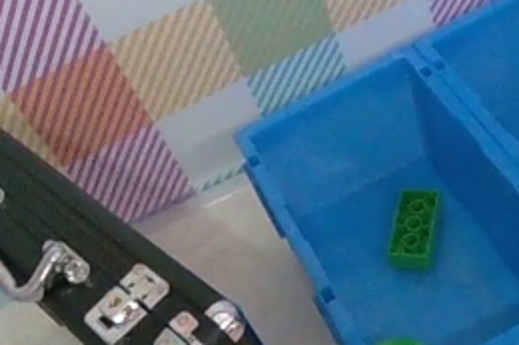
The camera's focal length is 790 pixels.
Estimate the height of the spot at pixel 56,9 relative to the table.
0.210 m
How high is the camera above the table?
0.513 m
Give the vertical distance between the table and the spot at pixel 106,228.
0.216 m
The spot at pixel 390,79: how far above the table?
0.104 m
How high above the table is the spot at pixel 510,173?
0.113 m
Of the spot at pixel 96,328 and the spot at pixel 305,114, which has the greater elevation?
the spot at pixel 96,328
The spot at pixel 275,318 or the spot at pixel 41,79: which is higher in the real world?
the spot at pixel 41,79
